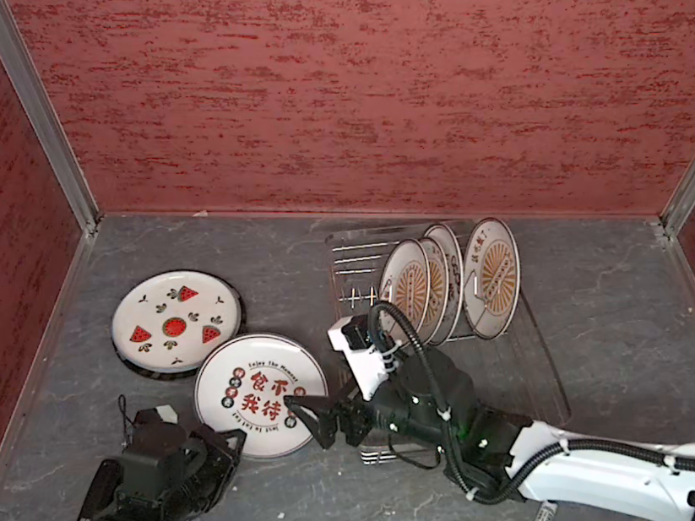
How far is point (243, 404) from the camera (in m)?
0.886
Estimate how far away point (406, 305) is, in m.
0.997
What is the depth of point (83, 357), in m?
1.036
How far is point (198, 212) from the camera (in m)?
1.267
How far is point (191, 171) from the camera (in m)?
1.200
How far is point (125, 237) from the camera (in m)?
1.215
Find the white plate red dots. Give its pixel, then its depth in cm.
(437, 232), 101.5 cm
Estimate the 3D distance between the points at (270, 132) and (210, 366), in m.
0.457
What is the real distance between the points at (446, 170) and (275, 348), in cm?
50.3
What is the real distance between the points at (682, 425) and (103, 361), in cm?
94.5
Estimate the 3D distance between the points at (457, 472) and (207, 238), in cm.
76.8
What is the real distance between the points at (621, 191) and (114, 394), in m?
1.031
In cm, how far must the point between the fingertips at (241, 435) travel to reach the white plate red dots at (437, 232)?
44.7
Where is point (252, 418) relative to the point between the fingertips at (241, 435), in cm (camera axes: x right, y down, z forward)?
1.3, -1.9, 2.2
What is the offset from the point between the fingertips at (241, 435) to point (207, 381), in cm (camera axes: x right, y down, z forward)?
-5.5, -7.1, 3.0
